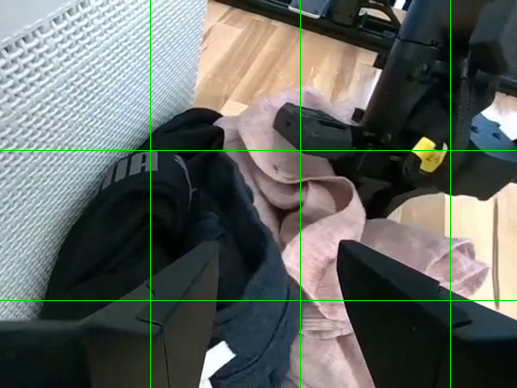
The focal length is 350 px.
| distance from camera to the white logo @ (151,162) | 196 millimetres |
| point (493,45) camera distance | 168 millimetres |
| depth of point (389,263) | 85 millimetres |
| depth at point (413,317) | 66 millimetres |
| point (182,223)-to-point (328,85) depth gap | 297 millimetres |
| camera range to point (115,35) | 158 millimetres |
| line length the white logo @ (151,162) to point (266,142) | 82 millimetres |
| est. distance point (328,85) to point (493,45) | 330 millimetres |
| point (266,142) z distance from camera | 241 millimetres |
